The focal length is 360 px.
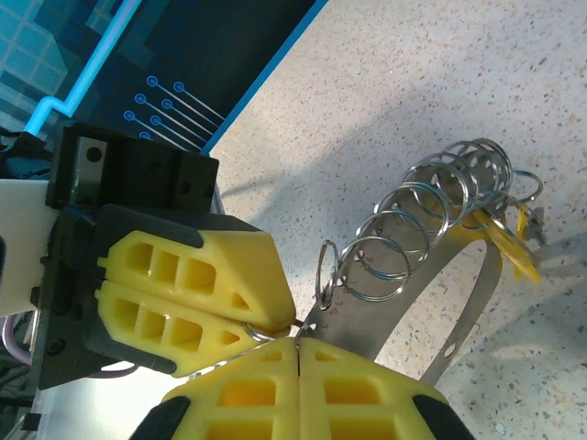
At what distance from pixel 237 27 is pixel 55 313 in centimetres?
58.0

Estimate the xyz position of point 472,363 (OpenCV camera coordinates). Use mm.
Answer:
(93, 73, 187)

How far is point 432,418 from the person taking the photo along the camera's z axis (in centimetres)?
5.7

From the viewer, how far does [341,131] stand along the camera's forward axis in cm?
36.1

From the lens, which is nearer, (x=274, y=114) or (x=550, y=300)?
(x=550, y=300)

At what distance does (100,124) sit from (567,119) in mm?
643

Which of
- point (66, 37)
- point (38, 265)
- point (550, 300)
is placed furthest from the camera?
point (66, 37)

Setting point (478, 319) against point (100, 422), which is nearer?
point (478, 319)

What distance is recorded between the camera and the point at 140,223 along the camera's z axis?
0.389 feet

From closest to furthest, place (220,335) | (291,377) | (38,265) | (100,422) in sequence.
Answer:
1. (291,377)
2. (220,335)
3. (38,265)
4. (100,422)

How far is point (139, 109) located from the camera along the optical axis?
613 mm

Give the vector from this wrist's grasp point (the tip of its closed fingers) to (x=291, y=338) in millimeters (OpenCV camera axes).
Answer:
(-2, -6, -4)

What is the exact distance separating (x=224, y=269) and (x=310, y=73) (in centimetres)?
41.9

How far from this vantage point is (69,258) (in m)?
0.126

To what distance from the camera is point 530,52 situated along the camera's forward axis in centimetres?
24.2

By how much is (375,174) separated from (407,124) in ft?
0.163

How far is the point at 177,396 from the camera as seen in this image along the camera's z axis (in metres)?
0.064

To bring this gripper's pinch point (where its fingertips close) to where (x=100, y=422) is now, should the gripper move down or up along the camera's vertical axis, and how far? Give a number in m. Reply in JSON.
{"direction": "down", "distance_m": 0.228}

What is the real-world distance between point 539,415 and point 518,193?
0.116m

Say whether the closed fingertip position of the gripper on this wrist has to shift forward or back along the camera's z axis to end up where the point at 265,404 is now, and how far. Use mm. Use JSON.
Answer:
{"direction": "back", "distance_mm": 20}

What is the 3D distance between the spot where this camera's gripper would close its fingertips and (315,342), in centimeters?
0.9

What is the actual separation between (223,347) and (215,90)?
1.974 ft

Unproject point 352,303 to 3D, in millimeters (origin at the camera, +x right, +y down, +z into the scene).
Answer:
(21, 28, 127)

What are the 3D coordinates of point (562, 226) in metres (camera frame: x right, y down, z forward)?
(0.138, 0.002, 0.184)

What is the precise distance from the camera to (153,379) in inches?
16.36

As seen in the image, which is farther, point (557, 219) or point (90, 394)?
point (90, 394)

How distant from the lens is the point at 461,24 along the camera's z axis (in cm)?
30.4
